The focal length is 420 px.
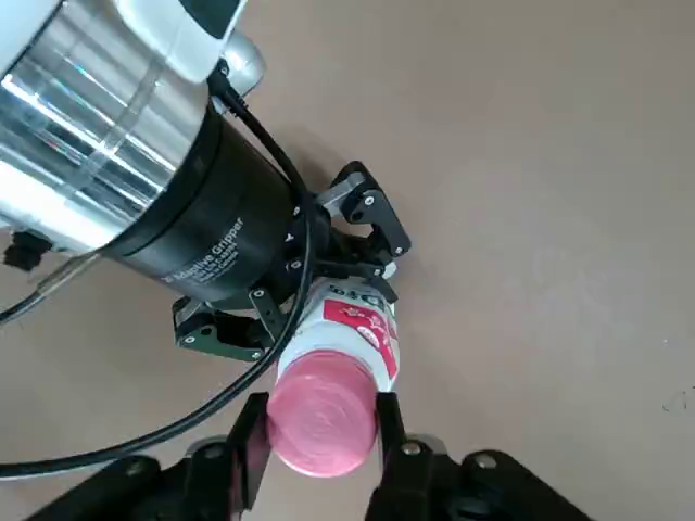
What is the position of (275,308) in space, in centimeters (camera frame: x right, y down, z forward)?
(-4.1, 2.6, 23.2)

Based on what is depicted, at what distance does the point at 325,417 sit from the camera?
5.51 inches

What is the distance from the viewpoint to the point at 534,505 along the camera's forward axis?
8.6cm

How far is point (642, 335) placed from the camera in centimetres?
33.8

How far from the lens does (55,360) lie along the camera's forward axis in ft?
1.171

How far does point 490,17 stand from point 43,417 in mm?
491

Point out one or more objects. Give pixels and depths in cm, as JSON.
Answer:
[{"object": "red-pink label", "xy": [359, 321], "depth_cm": 19.1}, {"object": "pink cap", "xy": [320, 411], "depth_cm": 14.0}]

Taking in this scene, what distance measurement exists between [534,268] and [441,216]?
86 millimetres

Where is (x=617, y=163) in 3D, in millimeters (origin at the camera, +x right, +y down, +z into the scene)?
(205, -76, 319)

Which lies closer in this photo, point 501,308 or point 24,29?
point 24,29

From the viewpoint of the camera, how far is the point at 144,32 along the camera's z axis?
0.126 metres

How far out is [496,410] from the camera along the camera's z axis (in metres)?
0.351

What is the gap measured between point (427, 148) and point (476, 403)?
0.697ft

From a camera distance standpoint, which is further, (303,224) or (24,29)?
(303,224)

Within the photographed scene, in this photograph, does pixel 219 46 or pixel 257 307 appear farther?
pixel 257 307

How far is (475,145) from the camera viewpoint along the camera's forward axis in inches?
12.62

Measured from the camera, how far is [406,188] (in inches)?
12.86

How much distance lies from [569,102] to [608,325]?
0.178m
